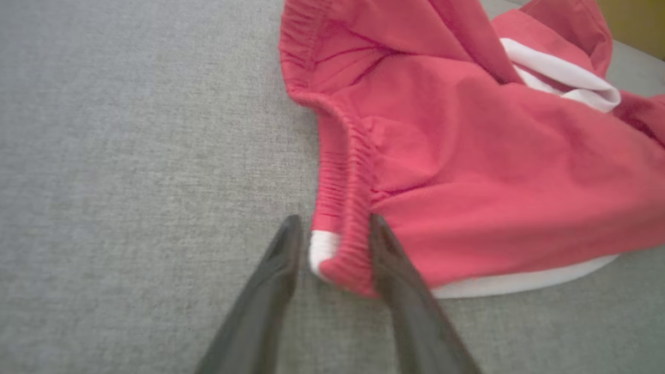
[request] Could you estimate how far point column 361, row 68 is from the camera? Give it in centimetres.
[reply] About 12.4 centimeters.
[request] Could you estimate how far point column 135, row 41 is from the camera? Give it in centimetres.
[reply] About 13.5 centimeters.
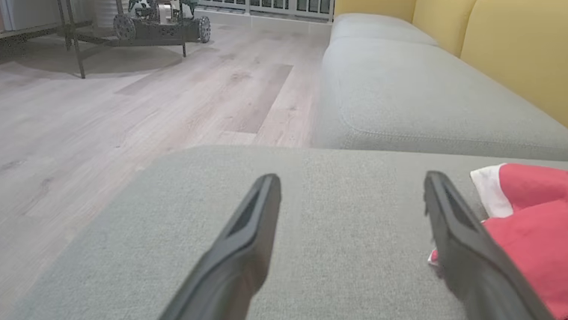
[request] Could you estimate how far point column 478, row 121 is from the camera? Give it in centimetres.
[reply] About 71.2 centimeters.
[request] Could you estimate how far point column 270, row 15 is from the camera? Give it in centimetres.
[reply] About 413.1 centimeters.
